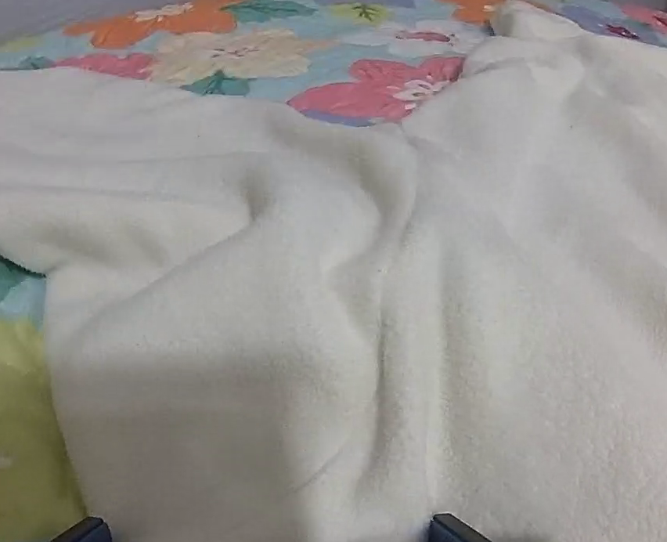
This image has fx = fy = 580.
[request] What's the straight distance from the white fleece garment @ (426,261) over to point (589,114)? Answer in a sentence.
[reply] It's about 8.0 inches.
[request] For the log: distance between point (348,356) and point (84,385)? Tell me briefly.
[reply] Roughly 3.2 inches in a straight line.
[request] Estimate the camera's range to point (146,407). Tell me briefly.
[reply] About 6.2 inches.
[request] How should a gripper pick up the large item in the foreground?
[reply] Pinch a raised fold and lift gently.
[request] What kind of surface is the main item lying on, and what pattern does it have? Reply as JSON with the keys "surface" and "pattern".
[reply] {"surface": "fabric cover", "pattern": "floral"}
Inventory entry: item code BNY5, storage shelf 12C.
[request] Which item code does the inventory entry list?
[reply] BNY5
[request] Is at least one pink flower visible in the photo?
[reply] Yes, there is.
